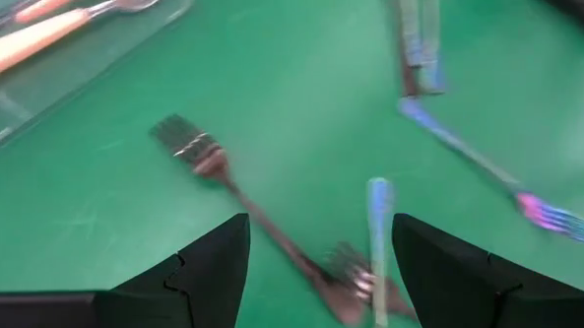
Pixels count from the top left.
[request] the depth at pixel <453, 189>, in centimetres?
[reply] 27.6 centimetres
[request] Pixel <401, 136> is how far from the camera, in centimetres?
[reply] 28.5 centimetres
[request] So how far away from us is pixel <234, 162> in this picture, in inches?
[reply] 9.6 inches
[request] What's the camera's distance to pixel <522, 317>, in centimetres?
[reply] 5.3 centimetres
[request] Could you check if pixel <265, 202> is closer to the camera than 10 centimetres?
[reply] Nope
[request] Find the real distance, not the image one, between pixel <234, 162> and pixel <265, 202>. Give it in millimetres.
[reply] 39 millimetres
